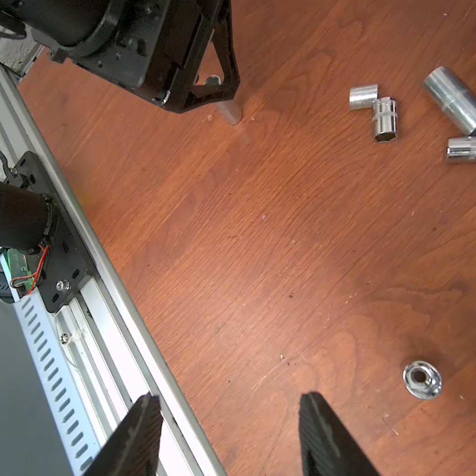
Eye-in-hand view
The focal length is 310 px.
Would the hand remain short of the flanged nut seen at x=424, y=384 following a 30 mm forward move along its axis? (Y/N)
Y
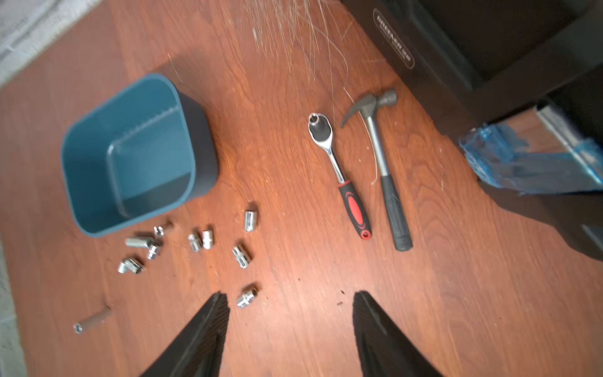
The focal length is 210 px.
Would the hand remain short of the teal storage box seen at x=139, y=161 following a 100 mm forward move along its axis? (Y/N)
Y
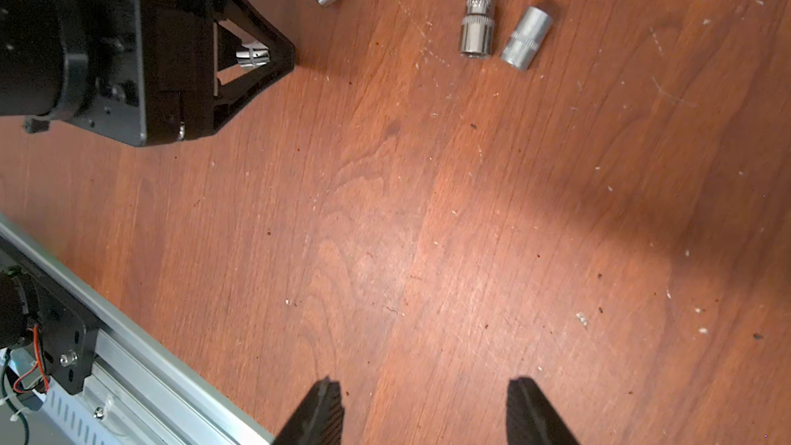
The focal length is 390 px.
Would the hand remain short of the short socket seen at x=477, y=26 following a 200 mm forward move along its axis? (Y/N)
N
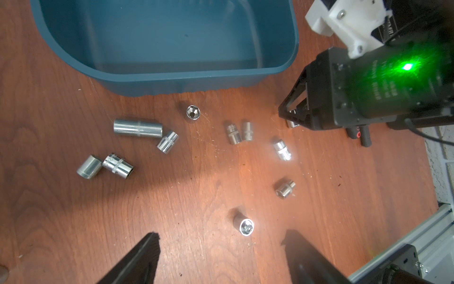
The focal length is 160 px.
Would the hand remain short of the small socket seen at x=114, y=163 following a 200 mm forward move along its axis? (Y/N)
N
